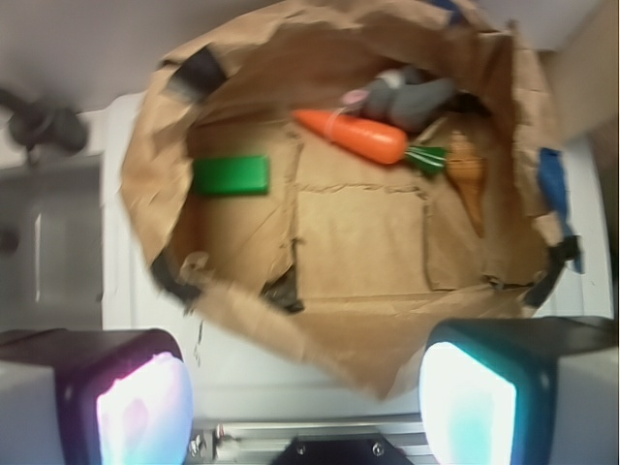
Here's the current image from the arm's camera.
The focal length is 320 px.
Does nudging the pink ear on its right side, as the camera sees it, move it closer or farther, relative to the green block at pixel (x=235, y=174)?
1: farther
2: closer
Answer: 2
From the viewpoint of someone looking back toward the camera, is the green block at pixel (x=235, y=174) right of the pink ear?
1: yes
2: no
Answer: 1
